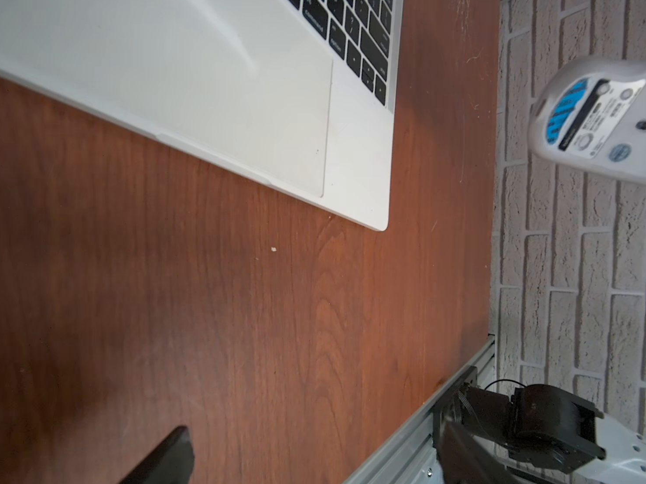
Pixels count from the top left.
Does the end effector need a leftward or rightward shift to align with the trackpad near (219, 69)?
left

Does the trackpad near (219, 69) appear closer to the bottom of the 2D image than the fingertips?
no

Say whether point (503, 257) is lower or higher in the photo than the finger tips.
higher

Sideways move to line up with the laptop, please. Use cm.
left 3.1

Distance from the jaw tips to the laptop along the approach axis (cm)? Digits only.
10.1

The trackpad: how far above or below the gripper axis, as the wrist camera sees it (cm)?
up 10.2

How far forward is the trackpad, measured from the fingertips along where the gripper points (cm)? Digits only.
8.8

